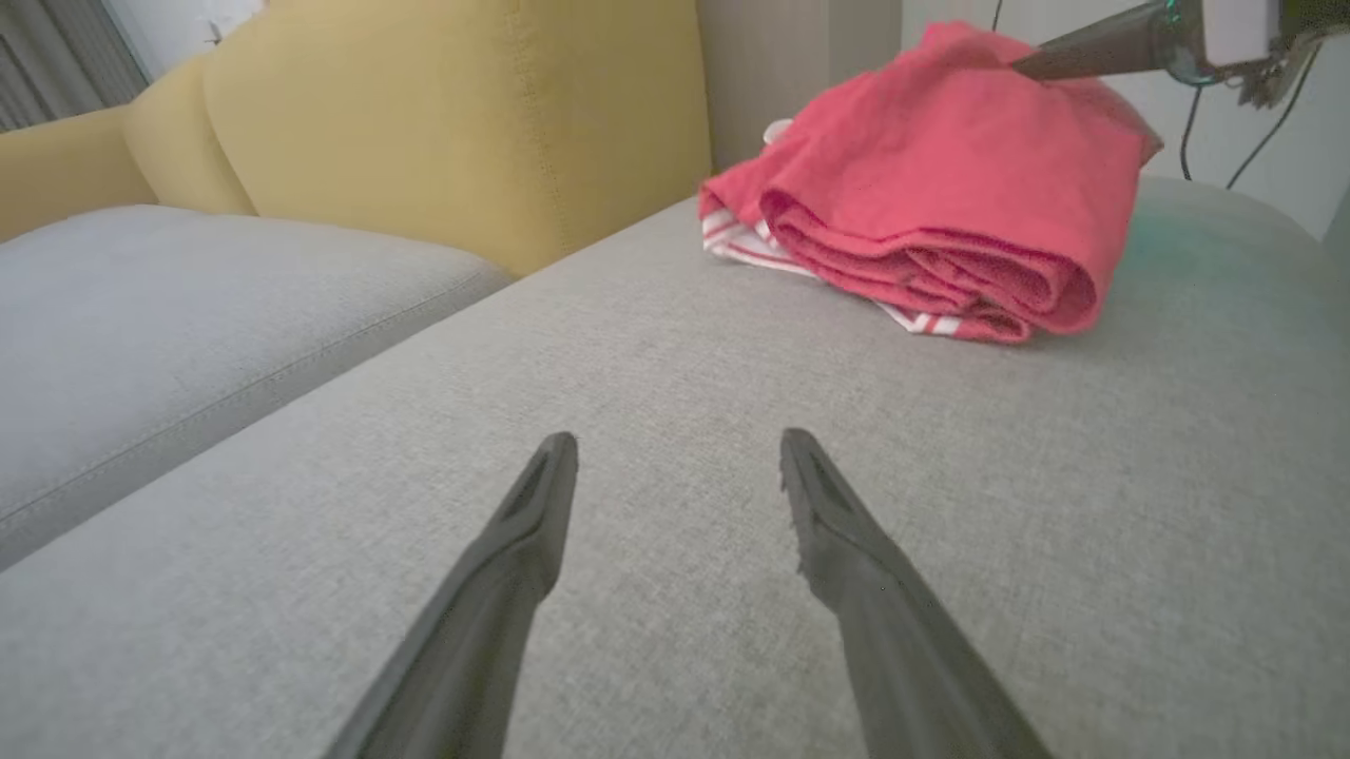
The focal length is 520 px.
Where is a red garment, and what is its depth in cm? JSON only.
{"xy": [940, 188], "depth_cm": 22.2}
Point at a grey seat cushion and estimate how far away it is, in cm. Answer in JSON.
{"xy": [1099, 475], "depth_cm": 15.0}
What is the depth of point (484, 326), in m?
0.296
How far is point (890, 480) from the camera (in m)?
0.153
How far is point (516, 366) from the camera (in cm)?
23.9
